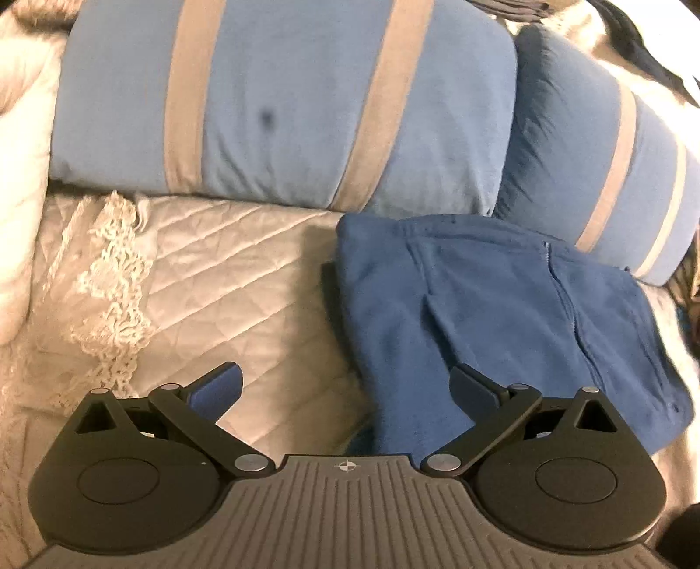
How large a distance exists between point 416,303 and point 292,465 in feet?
0.732

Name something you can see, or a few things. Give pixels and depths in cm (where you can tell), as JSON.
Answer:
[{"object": "dark blue fleece garment", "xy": [503, 315], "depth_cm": 27.7}, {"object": "lace-trimmed cloth", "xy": [110, 298]}]

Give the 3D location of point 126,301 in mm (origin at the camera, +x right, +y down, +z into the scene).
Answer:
(-196, 9, 241)

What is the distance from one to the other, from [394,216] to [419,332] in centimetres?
18.3

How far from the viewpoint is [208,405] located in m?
0.095

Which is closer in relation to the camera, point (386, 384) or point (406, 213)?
point (386, 384)

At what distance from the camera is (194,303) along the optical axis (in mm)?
266

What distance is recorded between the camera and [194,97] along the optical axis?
0.814 feet

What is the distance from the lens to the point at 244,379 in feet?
0.771

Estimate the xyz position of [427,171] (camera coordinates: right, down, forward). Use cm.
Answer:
(9.4, -13.6, 34.0)

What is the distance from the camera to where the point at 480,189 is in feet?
1.168

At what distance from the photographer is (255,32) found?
0.748ft

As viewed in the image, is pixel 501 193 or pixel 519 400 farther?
pixel 501 193

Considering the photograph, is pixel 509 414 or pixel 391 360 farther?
pixel 391 360

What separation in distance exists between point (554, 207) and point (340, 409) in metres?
0.409

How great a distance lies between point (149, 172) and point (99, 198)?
0.081 meters

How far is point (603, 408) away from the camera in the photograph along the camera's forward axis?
2.58 inches

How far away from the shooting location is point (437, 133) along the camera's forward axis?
31.6cm
